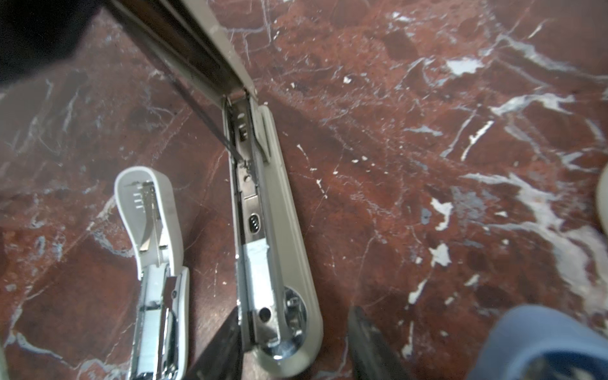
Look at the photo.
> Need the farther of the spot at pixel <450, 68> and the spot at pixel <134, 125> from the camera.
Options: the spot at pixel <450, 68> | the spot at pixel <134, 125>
the spot at pixel <134, 125>
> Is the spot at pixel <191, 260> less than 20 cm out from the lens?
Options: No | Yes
Yes
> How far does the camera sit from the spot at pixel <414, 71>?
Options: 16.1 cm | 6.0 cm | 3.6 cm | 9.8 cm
16.1 cm
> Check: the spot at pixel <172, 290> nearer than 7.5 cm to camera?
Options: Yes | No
No
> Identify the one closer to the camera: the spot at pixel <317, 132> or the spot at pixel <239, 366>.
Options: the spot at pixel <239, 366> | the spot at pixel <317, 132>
the spot at pixel <239, 366>
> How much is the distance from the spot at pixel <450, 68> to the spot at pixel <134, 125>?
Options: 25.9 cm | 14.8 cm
25.9 cm
